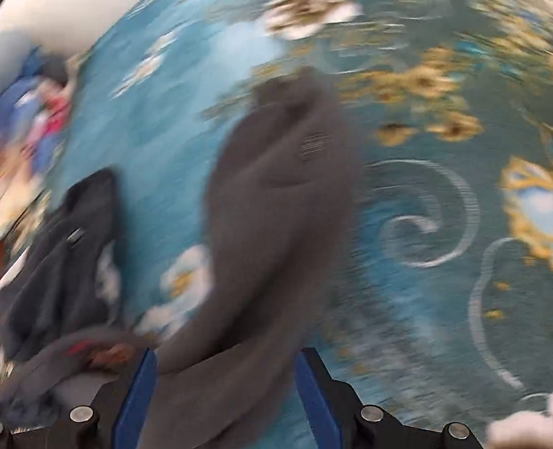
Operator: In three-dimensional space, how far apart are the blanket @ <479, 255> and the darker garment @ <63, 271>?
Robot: Just about 15.3 in.
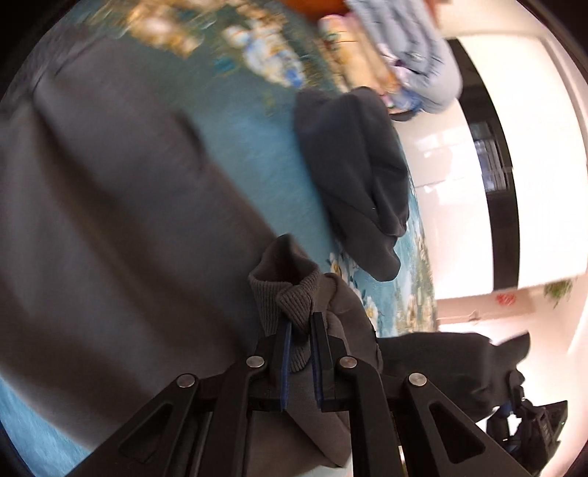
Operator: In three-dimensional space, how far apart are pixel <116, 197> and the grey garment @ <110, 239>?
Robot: Just about 1.0 in.
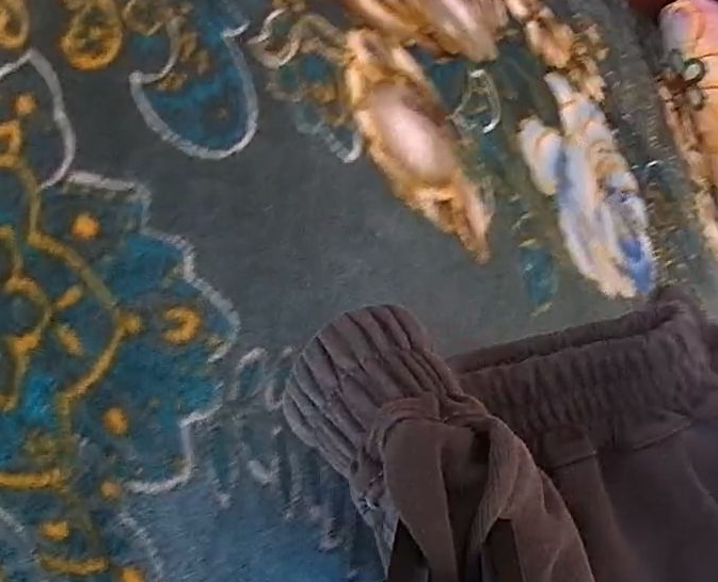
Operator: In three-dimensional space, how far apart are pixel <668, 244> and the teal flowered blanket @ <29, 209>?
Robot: Just about 21.9 in.
